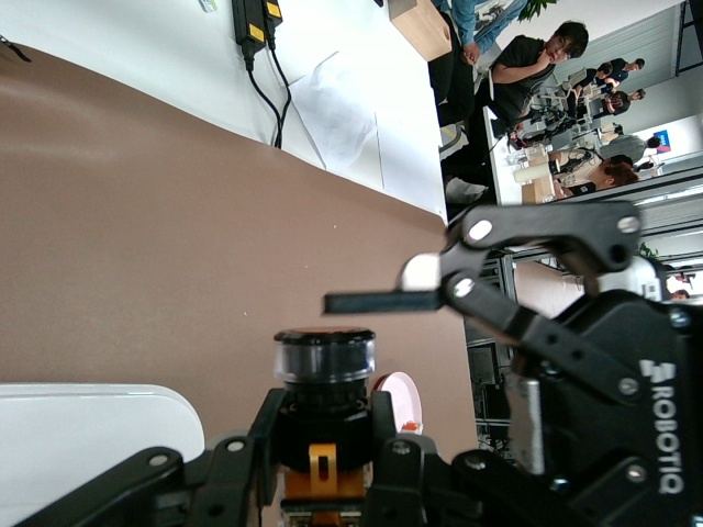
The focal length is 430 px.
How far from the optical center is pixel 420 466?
0.110 metres

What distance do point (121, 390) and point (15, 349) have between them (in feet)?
0.503

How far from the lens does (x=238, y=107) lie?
27.36 inches

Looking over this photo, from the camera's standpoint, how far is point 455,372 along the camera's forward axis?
1198 millimetres

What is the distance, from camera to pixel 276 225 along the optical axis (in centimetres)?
71.2

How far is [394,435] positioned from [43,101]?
52.4 cm

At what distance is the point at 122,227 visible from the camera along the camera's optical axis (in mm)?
500

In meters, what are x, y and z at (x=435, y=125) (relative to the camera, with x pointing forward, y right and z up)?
(1.418, 0.269, 0.476)

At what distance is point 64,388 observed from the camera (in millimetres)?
305

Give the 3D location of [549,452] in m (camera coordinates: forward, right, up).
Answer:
(0.148, 0.068, -0.065)

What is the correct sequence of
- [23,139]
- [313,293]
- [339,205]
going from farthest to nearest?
[339,205] → [313,293] → [23,139]

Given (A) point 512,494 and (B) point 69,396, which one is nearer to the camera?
(A) point 512,494

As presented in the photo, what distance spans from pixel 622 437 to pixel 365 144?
3.070 feet

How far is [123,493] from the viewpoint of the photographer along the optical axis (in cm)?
9.6

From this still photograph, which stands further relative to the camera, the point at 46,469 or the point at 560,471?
the point at 46,469

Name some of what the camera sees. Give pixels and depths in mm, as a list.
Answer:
- switch (322,412): 133 mm

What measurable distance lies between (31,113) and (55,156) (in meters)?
0.046

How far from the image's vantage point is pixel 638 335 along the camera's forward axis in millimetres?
145
